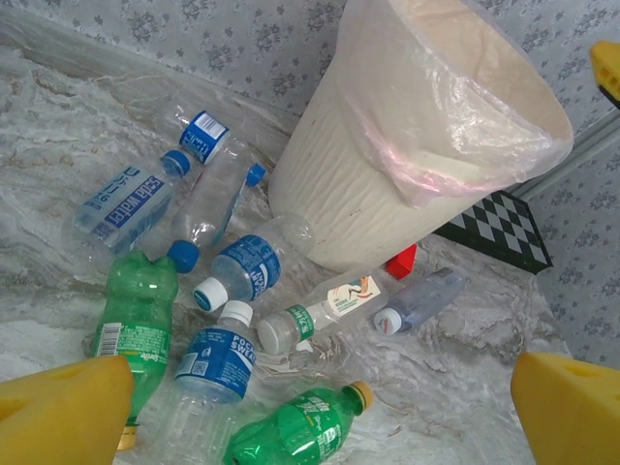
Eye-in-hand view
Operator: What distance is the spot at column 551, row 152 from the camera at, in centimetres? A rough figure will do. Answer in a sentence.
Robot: I'd estimate 33 cm.
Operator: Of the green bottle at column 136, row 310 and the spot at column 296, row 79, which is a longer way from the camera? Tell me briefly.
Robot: The spot at column 296, row 79, I'd say.
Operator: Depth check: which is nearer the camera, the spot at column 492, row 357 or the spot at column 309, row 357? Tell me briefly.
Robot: The spot at column 309, row 357, I think.
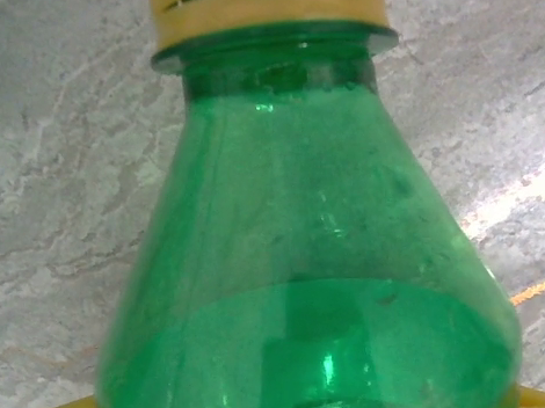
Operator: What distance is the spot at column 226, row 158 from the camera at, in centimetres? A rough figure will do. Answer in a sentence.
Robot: I'd estimate 6 cm.
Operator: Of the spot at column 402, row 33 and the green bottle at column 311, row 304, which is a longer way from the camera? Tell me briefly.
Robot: The spot at column 402, row 33, I'd say.
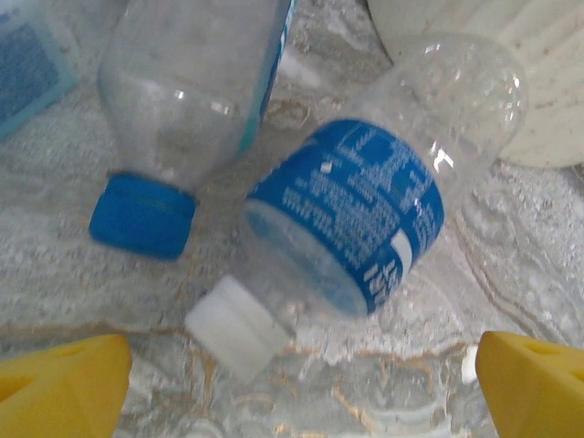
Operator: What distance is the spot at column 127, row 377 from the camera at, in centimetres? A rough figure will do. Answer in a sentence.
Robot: I'd estimate 9 cm.
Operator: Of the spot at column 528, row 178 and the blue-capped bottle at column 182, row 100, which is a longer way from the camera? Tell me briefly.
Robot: The spot at column 528, row 178, I'd say.
